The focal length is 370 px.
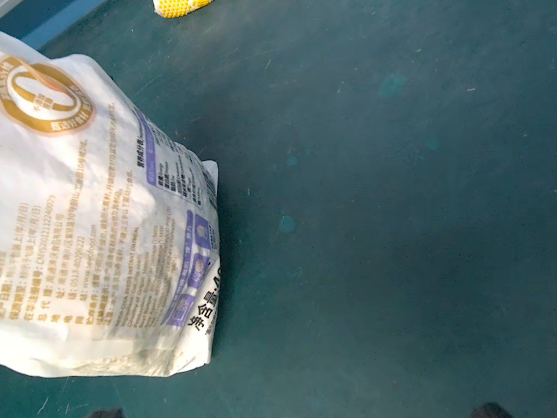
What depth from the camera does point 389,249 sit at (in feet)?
0.741

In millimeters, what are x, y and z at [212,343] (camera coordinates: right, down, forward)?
(-47, 89, 255)

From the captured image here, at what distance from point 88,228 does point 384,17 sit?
0.254m

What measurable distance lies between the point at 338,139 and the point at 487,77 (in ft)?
0.330

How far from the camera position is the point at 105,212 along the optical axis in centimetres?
18.1

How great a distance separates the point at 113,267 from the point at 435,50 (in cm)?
24.5

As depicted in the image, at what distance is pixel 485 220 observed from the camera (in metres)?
0.208

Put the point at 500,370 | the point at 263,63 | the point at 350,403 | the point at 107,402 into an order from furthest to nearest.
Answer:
1. the point at 263,63
2. the point at 107,402
3. the point at 350,403
4. the point at 500,370

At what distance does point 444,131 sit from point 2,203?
241mm

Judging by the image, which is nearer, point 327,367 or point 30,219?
point 30,219

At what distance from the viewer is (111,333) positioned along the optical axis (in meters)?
0.173

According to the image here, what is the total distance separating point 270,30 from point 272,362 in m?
0.267

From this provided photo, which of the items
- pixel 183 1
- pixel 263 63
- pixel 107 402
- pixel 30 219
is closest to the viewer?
pixel 30 219

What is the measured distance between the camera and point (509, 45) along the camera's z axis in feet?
0.785

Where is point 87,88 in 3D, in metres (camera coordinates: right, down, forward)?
(-0.103, -0.060, 0.202)

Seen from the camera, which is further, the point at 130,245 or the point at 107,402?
the point at 107,402

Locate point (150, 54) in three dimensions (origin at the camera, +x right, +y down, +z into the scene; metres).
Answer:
(-0.140, -0.156, 0.413)

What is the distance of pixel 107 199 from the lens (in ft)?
0.605

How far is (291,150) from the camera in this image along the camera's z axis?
28.4 centimetres

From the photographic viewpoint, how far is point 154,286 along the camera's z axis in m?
0.195

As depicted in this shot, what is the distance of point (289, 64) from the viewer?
1.039ft

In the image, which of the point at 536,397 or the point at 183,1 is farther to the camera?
the point at 183,1

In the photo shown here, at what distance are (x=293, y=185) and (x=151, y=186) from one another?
0.106 metres
